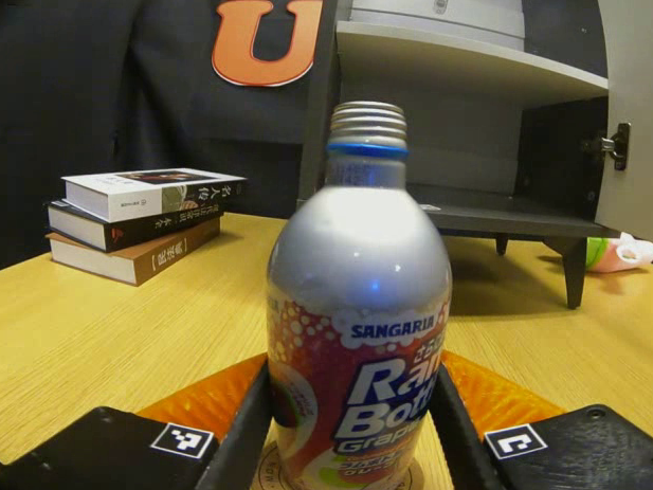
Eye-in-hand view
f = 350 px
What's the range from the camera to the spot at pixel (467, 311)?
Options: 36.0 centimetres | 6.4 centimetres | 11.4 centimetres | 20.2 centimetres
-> 36.0 centimetres
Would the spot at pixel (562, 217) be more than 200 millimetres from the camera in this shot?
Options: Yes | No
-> Yes
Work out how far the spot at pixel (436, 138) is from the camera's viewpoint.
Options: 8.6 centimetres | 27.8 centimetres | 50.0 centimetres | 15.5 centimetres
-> 50.0 centimetres
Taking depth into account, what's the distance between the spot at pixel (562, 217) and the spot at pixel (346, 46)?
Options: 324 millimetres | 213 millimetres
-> 324 millimetres
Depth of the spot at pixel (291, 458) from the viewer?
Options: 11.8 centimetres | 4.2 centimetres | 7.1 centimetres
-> 11.8 centimetres
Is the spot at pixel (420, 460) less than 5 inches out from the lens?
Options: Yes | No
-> No
